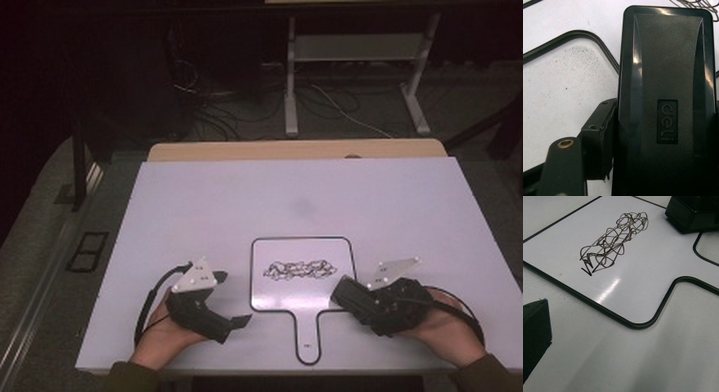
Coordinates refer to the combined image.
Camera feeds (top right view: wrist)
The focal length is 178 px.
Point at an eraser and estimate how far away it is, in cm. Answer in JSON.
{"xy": [666, 101], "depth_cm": 7.4}
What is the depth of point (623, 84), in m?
0.076
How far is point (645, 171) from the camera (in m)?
0.069
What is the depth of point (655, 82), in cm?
7.6
